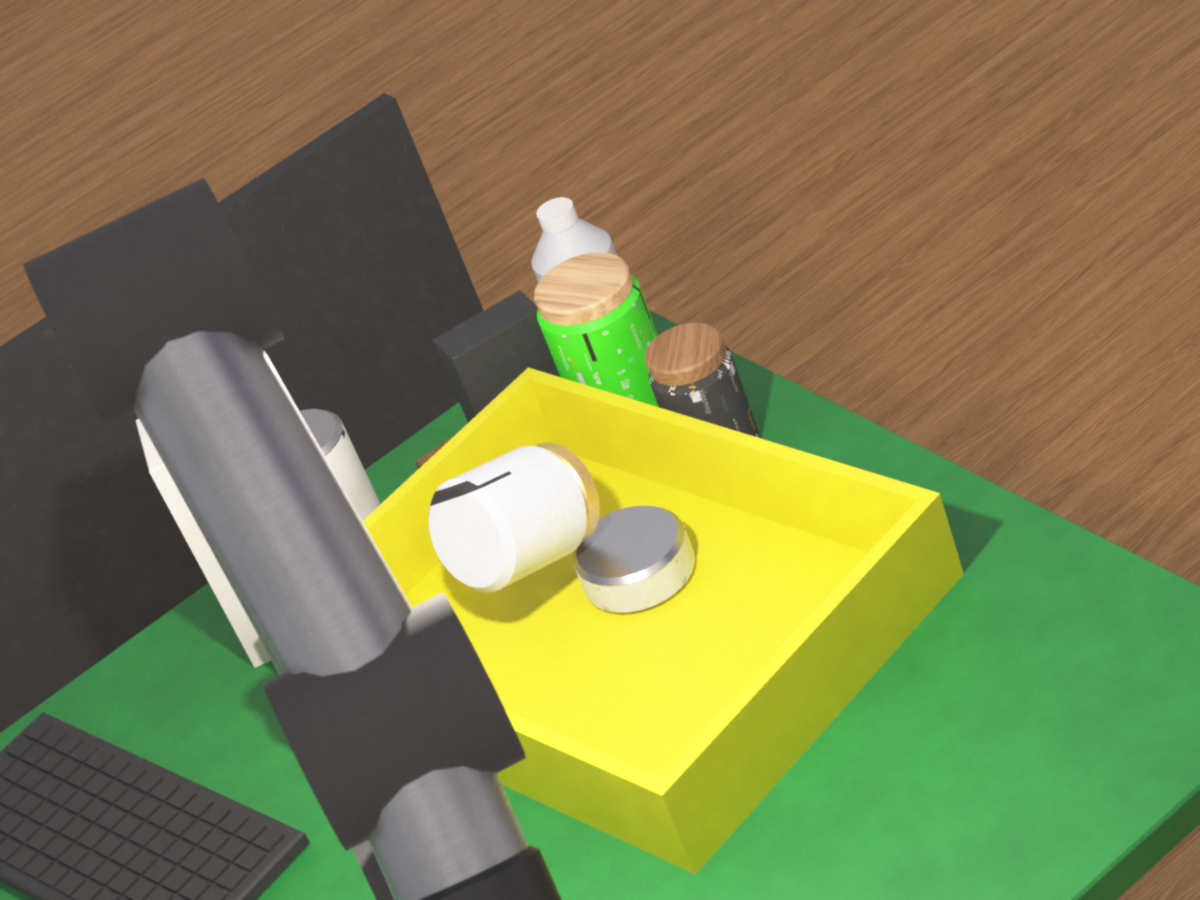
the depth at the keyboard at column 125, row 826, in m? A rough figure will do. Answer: 1.8
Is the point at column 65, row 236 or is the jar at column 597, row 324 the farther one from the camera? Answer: point at column 65, row 236
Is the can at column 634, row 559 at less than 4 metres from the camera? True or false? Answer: true
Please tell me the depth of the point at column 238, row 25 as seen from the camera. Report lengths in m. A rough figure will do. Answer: 4.7
